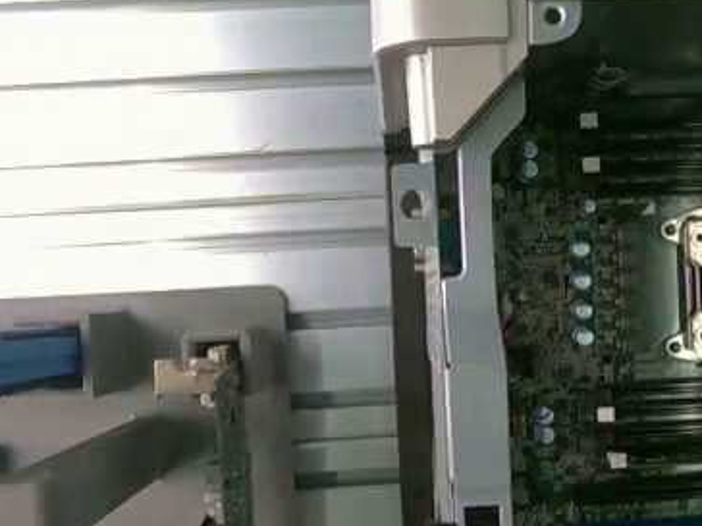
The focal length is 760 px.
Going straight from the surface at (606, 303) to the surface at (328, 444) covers 6 in.
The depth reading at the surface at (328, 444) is 15 in.
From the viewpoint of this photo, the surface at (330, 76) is 15 in away.
